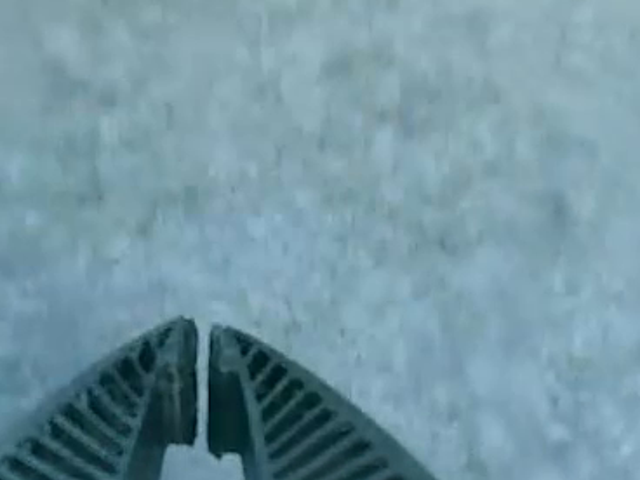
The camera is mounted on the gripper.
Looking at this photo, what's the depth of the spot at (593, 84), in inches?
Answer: The depth is 8.5 in.
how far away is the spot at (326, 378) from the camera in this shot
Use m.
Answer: Maybe 0.185 m.
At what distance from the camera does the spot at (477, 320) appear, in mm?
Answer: Around 190 mm.
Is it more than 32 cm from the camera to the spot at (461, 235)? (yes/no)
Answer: No
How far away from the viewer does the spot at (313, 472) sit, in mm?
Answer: Approximately 97 mm.
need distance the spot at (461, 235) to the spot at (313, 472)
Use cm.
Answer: Approximately 11.1 cm.
